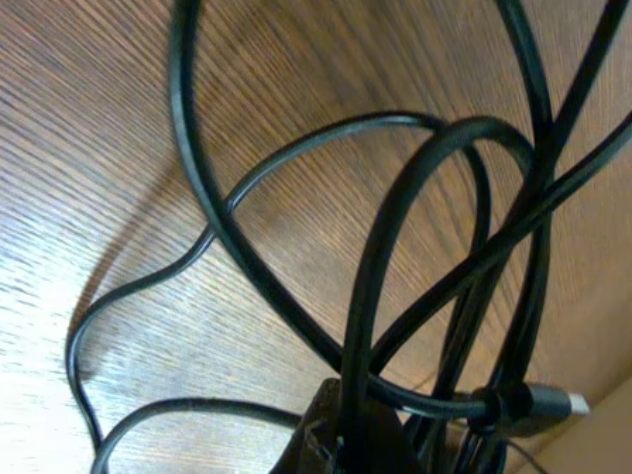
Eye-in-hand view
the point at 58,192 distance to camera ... 0.126 meters
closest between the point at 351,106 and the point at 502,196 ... the point at 351,106
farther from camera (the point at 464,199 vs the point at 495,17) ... the point at 464,199
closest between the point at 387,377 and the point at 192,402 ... the point at 192,402
